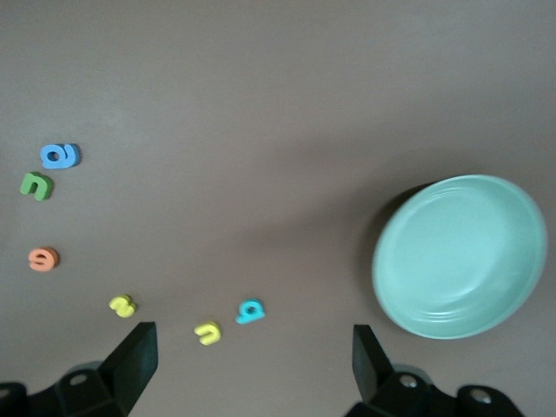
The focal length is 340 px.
Given the gripper's current pointing direction, how far ahead of the fingertips is the blue plate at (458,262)? About 232mm
Which way is the blue plate from the gripper, left or right? Right
